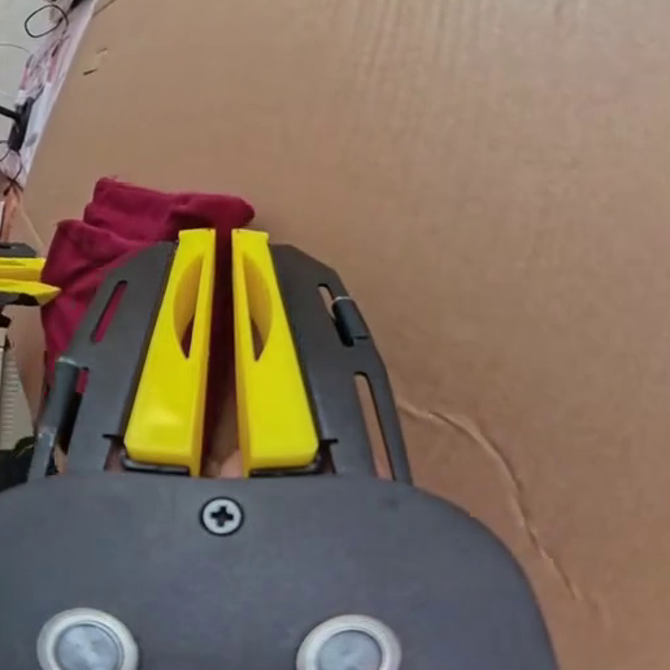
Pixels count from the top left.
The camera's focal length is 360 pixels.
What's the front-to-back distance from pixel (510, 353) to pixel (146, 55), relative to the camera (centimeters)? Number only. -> 16.4
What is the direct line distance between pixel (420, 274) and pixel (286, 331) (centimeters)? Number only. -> 10.2
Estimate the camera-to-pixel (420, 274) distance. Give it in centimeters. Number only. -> 17.0
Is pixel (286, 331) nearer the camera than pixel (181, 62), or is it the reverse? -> pixel (286, 331)
